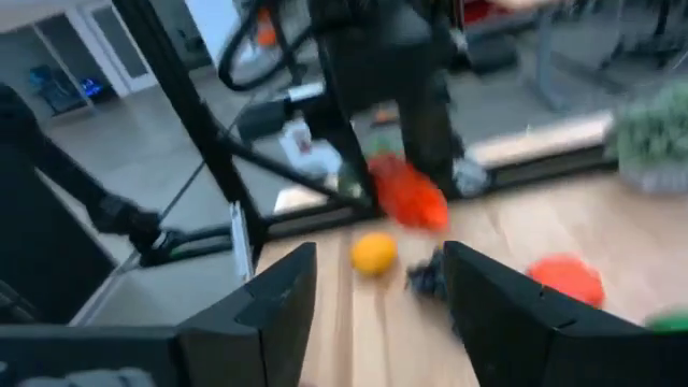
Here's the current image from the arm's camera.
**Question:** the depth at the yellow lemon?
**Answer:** 52 centimeters

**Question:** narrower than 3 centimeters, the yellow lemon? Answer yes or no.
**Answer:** no

